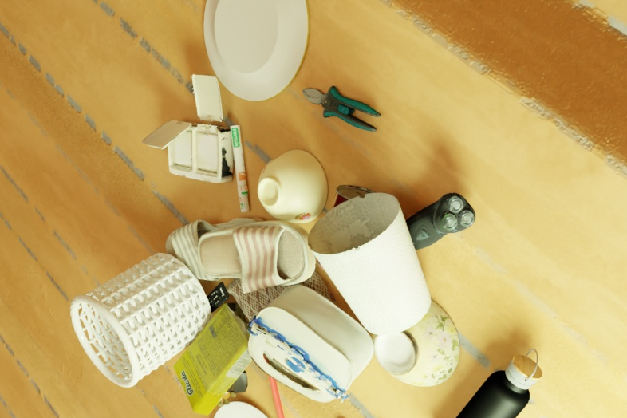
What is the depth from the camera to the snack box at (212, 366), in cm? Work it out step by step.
Edges: (246, 323), (188, 399)
True size across the line of sight ≈ 17.4 cm
Apparent size = √((246 - 188)² + (399 - 323)²) = 96 px
Focal length ≈ 730 px
Depth = focal length × true size / apparent size = 730 × 17.4 / 96 = 132.3 cm
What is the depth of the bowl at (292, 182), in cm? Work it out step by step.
Edges: (294, 149), (294, 223)
True size across the line of sight ≈ 11.6 cm
Apparent size = 223 - 149 = 74 px
Depth = focal length × true size / apparent size = 730 × 11.6 / 74 = 114.4 cm
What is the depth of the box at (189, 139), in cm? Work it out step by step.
Edges: (194, 74), (194, 179)
True size across the line of sight ≈ 18.1 cm
Apparent size = 179 - 74 = 105 px
Depth = focal length × true size / apparent size = 730 × 18.1 / 105 = 125.8 cm
